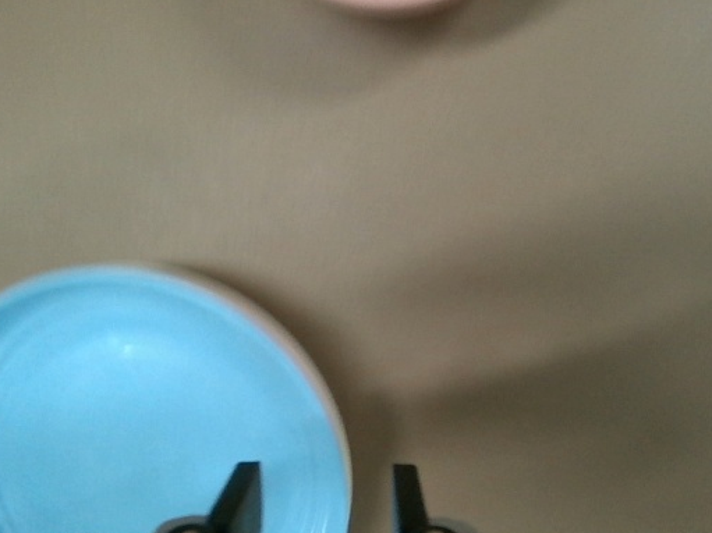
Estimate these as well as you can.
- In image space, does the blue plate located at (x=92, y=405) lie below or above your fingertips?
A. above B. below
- A
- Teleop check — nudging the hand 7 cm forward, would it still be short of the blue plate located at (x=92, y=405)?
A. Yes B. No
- A
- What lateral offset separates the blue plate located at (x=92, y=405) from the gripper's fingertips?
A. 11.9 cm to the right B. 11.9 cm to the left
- B
